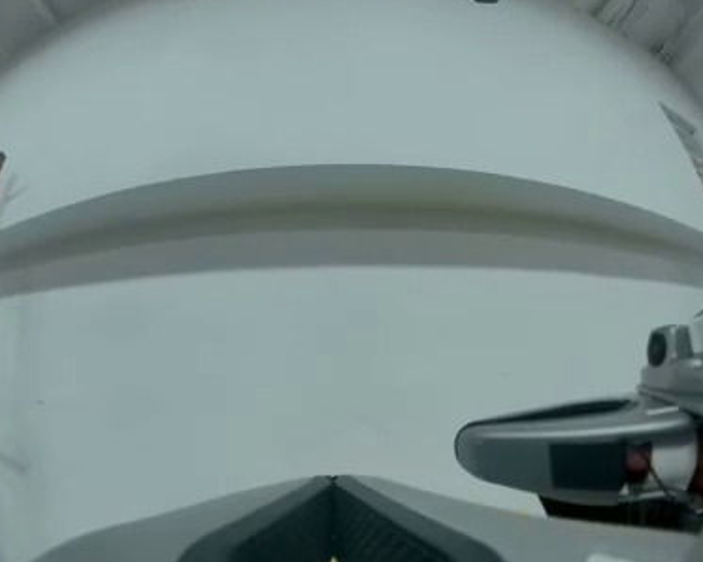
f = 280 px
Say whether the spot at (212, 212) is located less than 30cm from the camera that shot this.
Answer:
No
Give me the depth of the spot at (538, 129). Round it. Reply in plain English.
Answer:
The estimated depth of the spot at (538, 129) from the camera is 65cm.
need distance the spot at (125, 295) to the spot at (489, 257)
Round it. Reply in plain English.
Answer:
Between the spot at (125, 295) and the spot at (489, 257), the distance is 90cm.
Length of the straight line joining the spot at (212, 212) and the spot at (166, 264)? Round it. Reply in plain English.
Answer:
The 3D distance between the spot at (212, 212) and the spot at (166, 264) comes to 17cm.
